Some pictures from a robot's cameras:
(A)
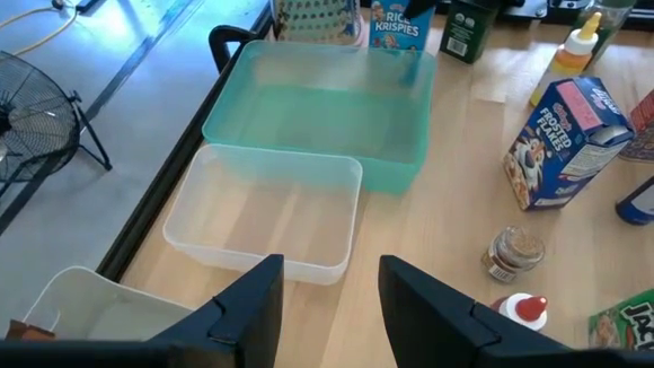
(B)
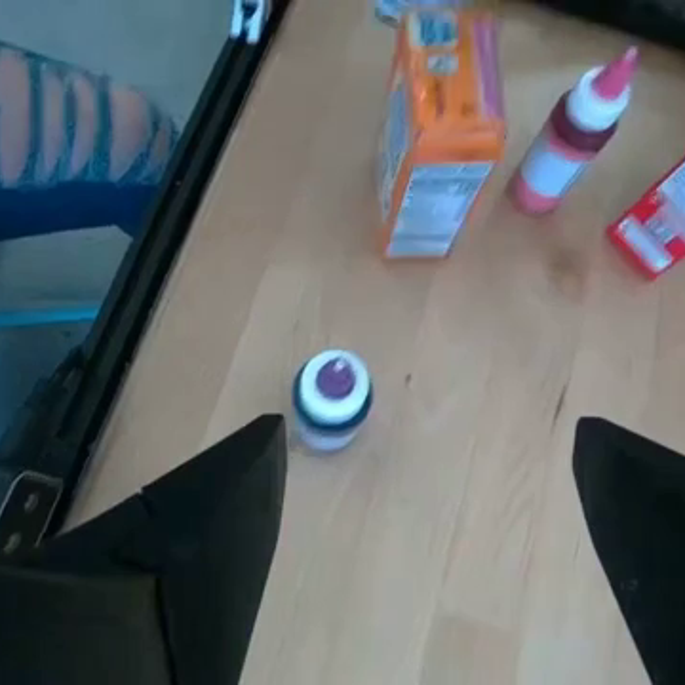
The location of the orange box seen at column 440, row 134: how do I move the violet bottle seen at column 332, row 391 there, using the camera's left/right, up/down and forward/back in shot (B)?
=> right: 44 mm, then up: 105 mm, then forward: 16 mm
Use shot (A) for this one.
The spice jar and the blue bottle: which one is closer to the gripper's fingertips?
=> the spice jar
